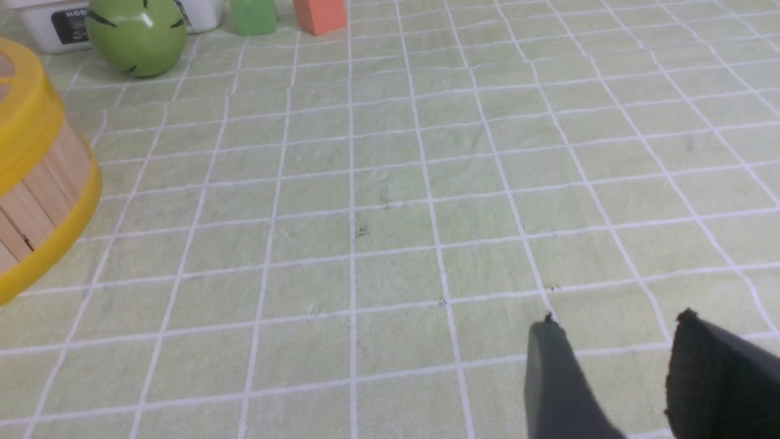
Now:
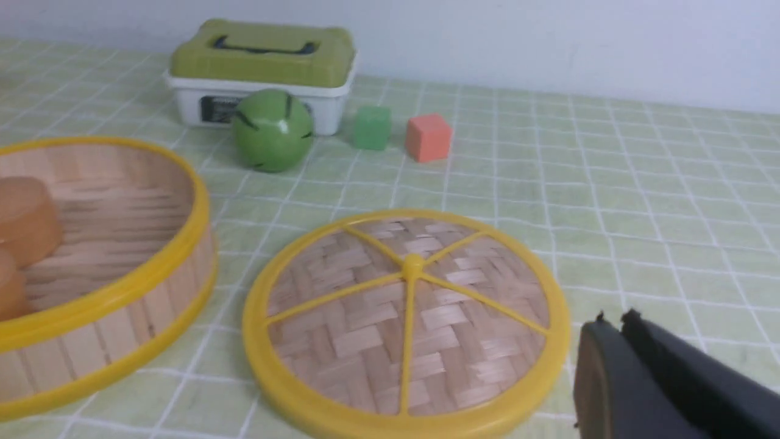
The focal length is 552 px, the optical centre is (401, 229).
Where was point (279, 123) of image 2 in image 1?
[141, 16]
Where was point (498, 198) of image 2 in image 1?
[408, 52]
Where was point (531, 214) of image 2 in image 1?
[446, 60]
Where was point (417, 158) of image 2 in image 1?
[313, 32]
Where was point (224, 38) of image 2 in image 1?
out of view
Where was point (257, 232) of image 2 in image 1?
[144, 138]
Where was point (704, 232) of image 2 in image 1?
[628, 40]
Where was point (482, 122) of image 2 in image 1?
out of view
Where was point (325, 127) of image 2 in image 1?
[203, 22]
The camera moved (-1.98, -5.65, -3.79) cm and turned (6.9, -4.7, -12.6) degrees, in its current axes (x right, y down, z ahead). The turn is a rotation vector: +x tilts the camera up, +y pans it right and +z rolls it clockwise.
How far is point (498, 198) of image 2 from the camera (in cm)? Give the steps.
Same point in image 1: (408, 52)
Lens distortion: small
Without the rotation = (408, 52) rotated by (-6.9, 4.7, 12.6) degrees = (483, 132)
Disparity in y = 132 - 198 = -66 px
Pixels from centre = 132 - 229 = -97 px
Depth = (focal length * move down - pixels from centre * move ahead) / disparity = (552 * (-5.65) - (-97) * (-3.79)) / (-66) = (-3118.8 - 367.63) / (-66) = -3486.43 / (-66) = 52.8 cm
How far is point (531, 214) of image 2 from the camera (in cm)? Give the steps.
Same point in image 1: (446, 60)
Lens distortion: small
Without the rotation = (446, 60) rotated by (-6.9, 4.7, 12.6) degrees = (518, 147)
Disparity in y = 147 - 214 = -67 px
Pixels from centre = 147 - 229 = -82 px
Depth = (focal length * move down - pixels from centre * move ahead) / disparity = (552 * (-5.65) - (-82) * (-3.79)) / (-67) = (-3118.8 - 310.78) / (-67) = -3429.58 / (-67) = 51.2 cm
